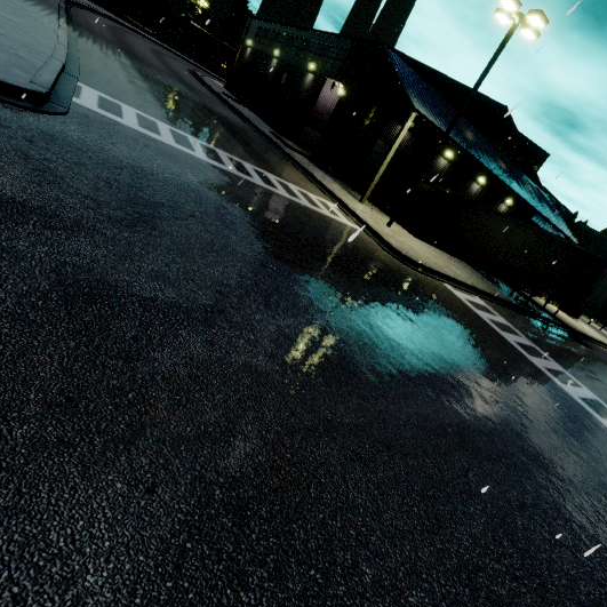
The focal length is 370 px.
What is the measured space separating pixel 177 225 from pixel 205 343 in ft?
10.8

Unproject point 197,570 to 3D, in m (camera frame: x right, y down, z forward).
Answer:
(-0.70, 1.77, 2.35)

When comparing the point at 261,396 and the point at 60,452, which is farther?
the point at 261,396

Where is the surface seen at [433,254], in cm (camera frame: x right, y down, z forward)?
(705, -258, 1944)

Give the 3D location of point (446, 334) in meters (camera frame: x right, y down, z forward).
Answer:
(3.83, 0.84, 9.49)

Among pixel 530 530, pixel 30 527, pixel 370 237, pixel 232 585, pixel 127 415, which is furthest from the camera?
pixel 370 237

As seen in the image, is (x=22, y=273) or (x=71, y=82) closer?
(x=22, y=273)

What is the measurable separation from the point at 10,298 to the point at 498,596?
5.44 m

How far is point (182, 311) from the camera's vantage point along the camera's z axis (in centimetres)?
473

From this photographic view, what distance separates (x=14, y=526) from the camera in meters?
2.16

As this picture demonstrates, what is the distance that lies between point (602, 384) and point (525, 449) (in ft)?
40.8

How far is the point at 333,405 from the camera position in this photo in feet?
15.0

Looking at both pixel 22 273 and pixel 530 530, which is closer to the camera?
pixel 22 273

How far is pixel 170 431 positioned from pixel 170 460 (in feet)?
0.93

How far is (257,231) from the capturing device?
8854 mm

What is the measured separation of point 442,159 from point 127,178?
1083 inches

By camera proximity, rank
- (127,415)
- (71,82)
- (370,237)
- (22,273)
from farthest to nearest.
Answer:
1. (370,237)
2. (71,82)
3. (22,273)
4. (127,415)

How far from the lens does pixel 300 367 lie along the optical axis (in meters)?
4.92

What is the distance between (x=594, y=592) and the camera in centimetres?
387

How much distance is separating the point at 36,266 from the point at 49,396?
186 centimetres

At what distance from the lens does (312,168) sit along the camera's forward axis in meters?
23.6

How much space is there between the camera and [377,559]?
3.00 meters

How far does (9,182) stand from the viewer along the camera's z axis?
5.37 m
